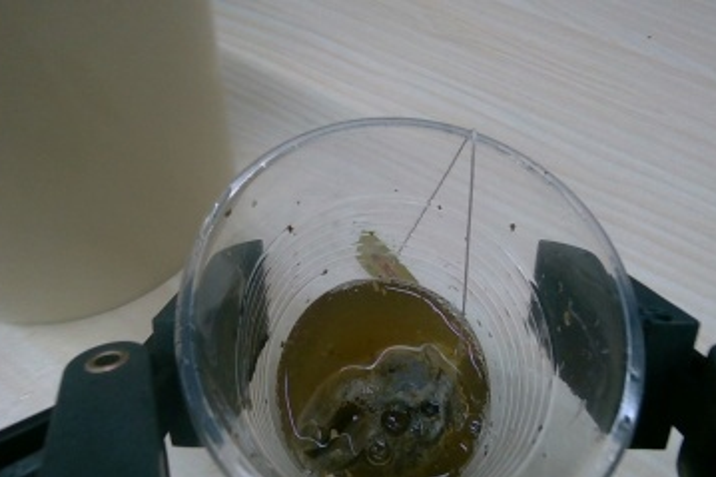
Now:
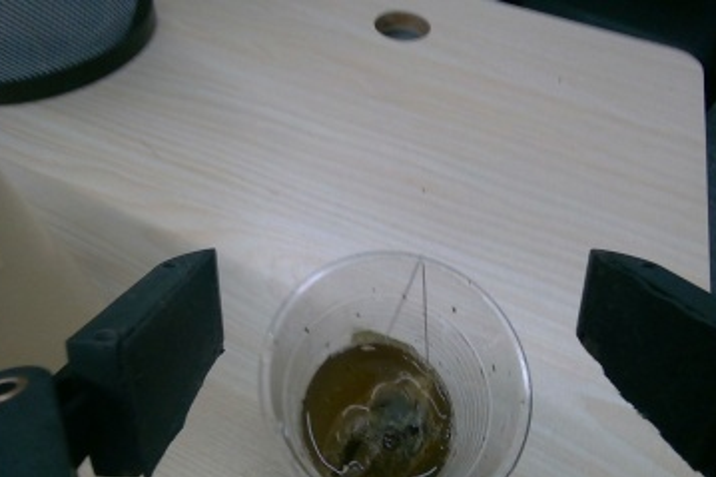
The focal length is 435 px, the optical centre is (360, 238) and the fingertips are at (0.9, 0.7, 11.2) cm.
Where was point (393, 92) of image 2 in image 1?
[452, 30]
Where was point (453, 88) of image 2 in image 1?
[521, 33]
